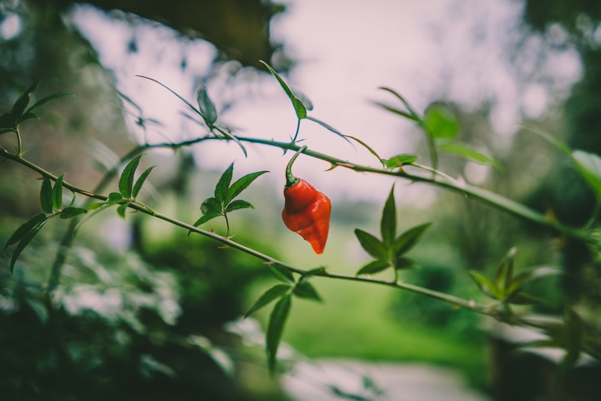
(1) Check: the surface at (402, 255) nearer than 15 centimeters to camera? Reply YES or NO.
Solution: NO
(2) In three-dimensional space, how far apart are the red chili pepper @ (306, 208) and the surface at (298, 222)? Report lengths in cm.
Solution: 0.8 centimeters
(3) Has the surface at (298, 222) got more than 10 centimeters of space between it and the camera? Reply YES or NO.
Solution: YES
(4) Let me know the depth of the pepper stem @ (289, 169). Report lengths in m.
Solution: 0.194 meters
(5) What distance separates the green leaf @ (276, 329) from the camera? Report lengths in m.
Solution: 0.197 meters
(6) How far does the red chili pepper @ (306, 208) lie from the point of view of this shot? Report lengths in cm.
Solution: 20.4 centimeters
